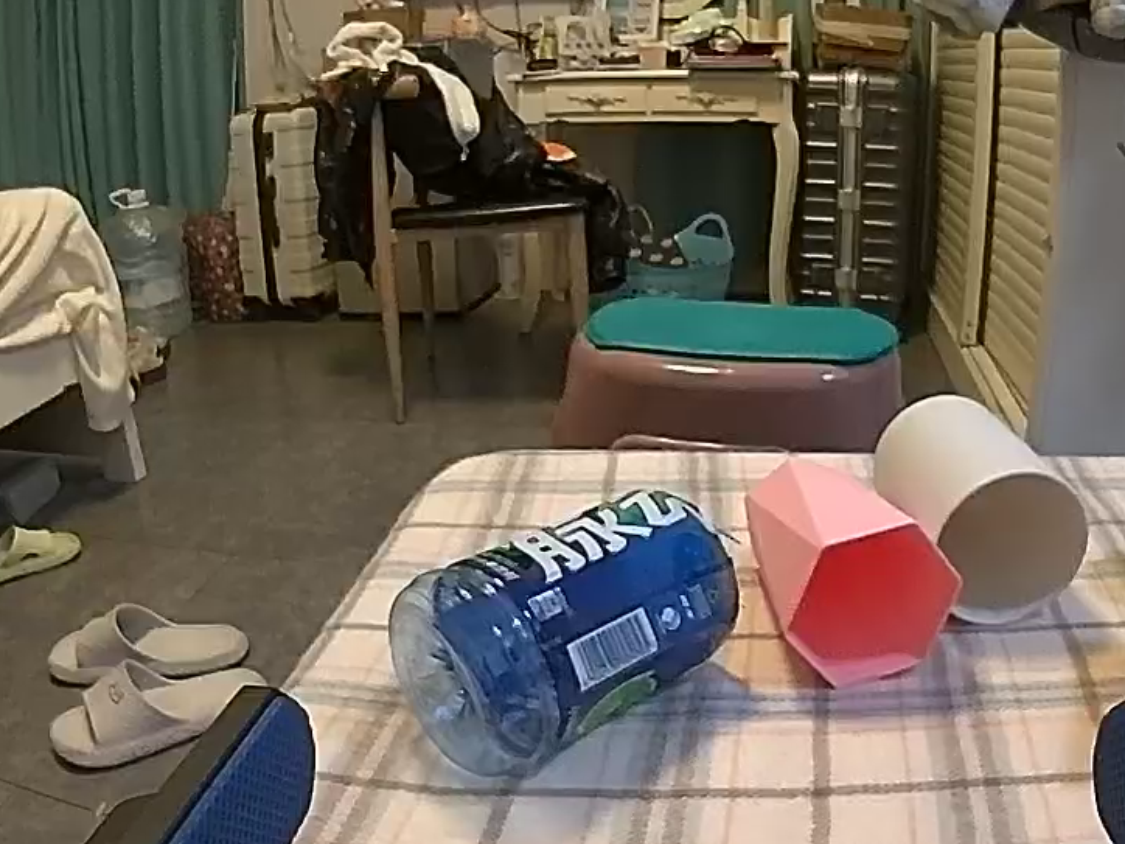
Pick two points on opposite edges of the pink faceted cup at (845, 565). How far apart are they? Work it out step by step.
Actual span ≈ 6.0 cm
Endpoints: (780, 631), (900, 511)
Apparent span = √((900 − 780)² + (631 − 511)²) = 170 px
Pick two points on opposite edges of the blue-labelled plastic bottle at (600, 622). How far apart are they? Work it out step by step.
Actual span ≈ 12.2 cm
Endpoints: (407, 704), (734, 567)
Apparent span = √((734 − 407)² + (704 − 567)²) = 355 px
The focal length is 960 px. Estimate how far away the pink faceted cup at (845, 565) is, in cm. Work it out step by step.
Depth = focal length × actual span ÷ apparent span = 960 × 6.0 ÷ 170 = 33.9 cm
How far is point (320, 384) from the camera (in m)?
2.191
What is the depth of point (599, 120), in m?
2.397
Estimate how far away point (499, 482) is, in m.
0.509
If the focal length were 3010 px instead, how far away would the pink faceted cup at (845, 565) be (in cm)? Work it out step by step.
Depth = focal length × actual span ÷ apparent span = 3010 × 6.0 ÷ 170 = 106.2 cm
